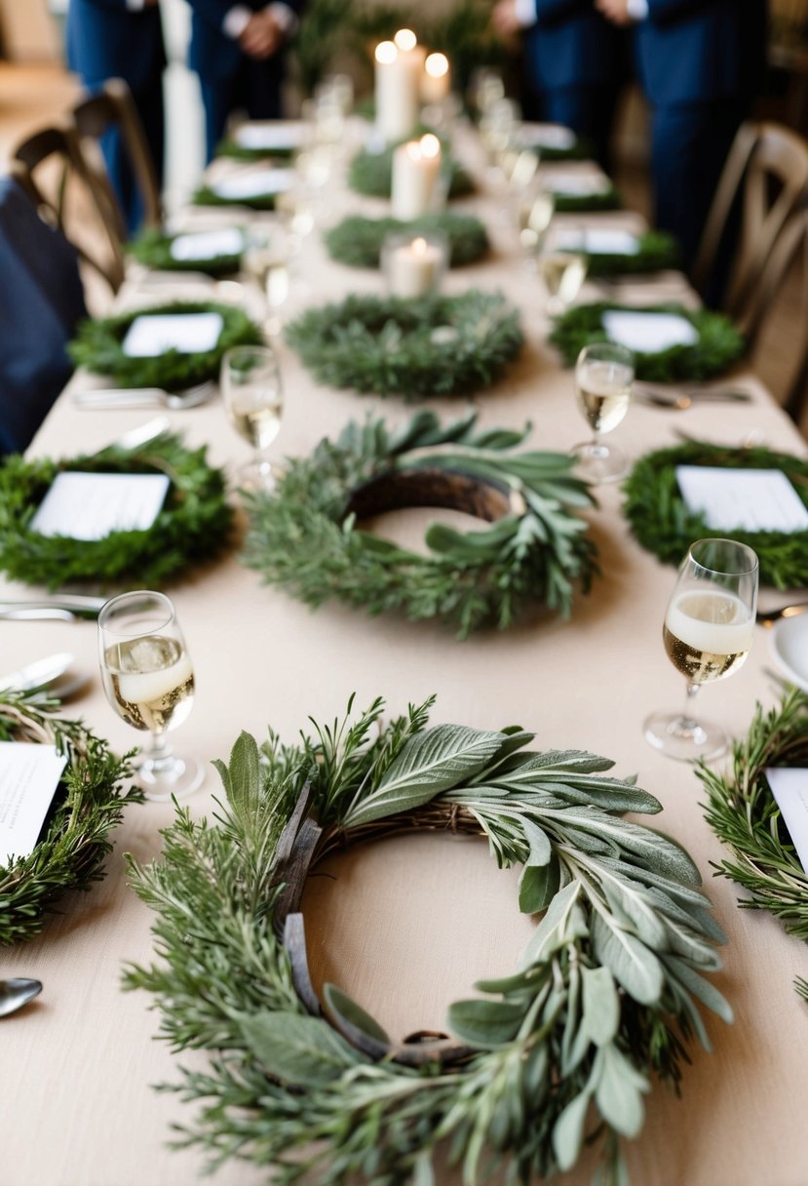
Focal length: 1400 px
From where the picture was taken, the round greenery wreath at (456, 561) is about 1.10 meters away.
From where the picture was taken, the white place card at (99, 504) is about 1.26 meters away.
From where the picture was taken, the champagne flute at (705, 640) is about 1.01 meters away.
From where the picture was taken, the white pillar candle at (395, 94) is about 2.25 meters away.
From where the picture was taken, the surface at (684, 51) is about 2.61 meters away.
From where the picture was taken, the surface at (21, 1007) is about 0.88 meters away.
